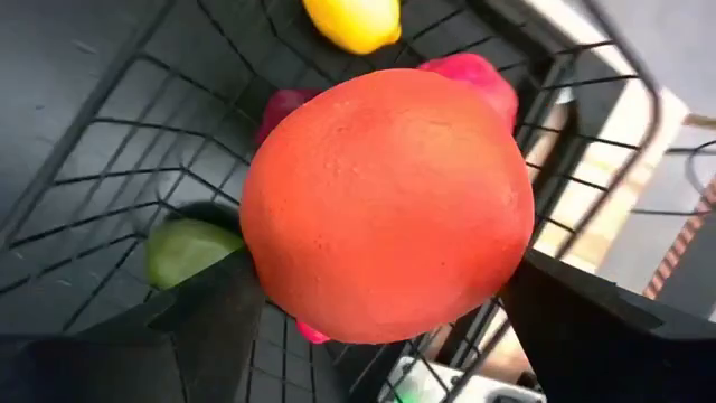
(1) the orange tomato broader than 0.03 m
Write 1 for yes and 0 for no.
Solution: 1
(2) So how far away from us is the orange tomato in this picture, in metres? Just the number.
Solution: 0.078
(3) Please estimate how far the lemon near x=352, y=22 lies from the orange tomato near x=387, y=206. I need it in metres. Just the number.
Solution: 0.189
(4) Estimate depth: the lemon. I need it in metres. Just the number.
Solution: 0.229
